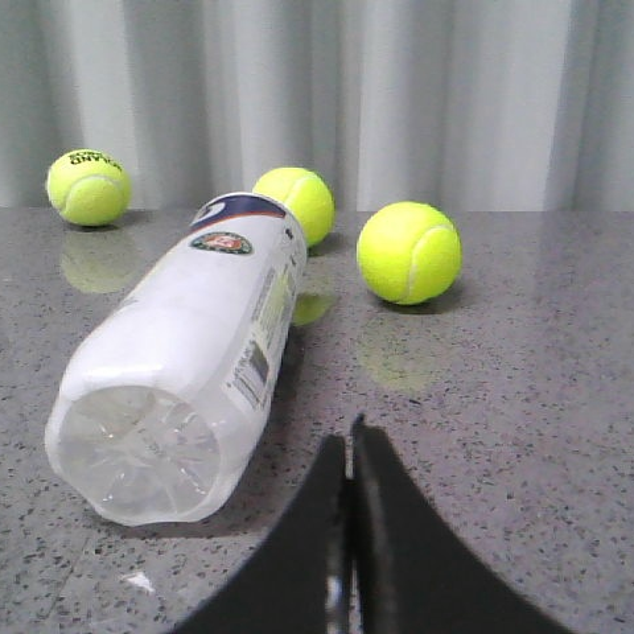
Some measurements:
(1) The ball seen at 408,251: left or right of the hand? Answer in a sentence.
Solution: With the gripper as reference, the ball seen at 408,251 sits to the right.
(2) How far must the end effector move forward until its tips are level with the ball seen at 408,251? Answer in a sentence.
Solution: In the pointing direction, the distance still to close between the jaws and the ball seen at 408,251 is 28.0 centimetres.
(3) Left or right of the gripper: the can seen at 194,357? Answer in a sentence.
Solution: Relative to my fingers, the can seen at 194,357 is on my left.
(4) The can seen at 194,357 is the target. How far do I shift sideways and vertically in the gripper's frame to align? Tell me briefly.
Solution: Move 5.3 centimetres to the left and 2.4 centimetres down.
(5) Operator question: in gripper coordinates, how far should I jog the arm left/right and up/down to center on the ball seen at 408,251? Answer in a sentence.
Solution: The gripper should go 3.5 centimetres to the right and 3.8 centimetres down.
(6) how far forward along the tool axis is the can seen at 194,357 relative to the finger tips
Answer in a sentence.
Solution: Measured along the approach axis, the fingertips are short of the can seen at 194,357 by 10.0 centimetres.
